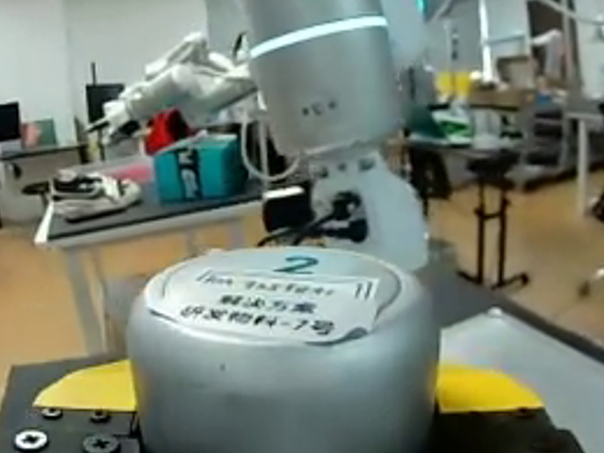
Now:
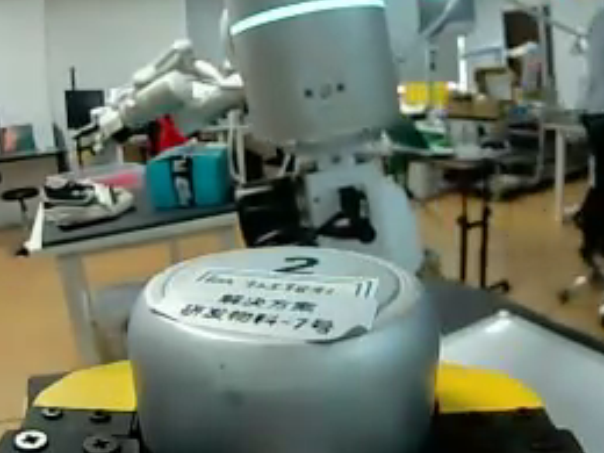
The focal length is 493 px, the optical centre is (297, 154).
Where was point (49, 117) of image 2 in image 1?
[71, 111]
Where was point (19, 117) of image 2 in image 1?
[41, 112]
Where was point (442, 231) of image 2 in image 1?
[462, 222]
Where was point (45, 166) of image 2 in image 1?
[65, 159]
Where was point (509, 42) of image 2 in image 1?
[534, 31]
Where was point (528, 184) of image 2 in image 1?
[552, 174]
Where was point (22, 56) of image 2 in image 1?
[42, 52]
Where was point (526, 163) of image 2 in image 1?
[548, 153]
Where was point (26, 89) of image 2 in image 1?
[48, 84]
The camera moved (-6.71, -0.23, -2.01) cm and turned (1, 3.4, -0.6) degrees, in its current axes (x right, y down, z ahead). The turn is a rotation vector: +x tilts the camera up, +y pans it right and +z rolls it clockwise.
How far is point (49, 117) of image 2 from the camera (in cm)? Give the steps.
Match in image 1: (71, 111)
Lens distortion: too large to triangulate
Depth by eye ≈ 440.1 cm
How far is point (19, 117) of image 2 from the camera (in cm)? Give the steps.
Match in image 1: (41, 112)
Lens distortion: too large to triangulate
Depth by eye ≈ 426.9 cm
